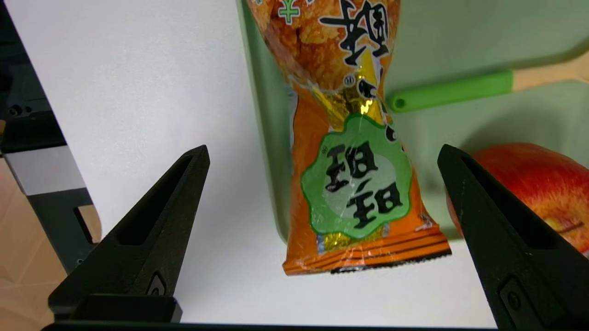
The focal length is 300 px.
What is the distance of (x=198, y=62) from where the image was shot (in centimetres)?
19.5

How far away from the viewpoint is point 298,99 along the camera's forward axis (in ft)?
0.540

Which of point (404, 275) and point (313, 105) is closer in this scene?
point (313, 105)

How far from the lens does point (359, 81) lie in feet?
0.475

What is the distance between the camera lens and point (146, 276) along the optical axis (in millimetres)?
73

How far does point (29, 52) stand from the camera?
7.34 inches

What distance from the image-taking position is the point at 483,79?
0.663ft

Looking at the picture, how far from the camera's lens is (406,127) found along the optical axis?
217 millimetres

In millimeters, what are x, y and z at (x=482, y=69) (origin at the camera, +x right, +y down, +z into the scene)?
(127, -69, 205)

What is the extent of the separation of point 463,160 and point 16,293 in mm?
1529

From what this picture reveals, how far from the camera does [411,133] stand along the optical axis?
0.219m

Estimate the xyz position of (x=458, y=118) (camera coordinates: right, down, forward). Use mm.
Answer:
(117, -37, 217)

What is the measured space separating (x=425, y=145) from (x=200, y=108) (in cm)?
16.4

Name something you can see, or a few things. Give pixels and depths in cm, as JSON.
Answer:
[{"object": "bag", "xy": [354, 193], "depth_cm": 15.7}]

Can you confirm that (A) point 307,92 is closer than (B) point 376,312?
Yes

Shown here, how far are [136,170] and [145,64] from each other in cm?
7.6

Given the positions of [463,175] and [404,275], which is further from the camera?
[404,275]

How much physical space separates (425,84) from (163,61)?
17.7 centimetres
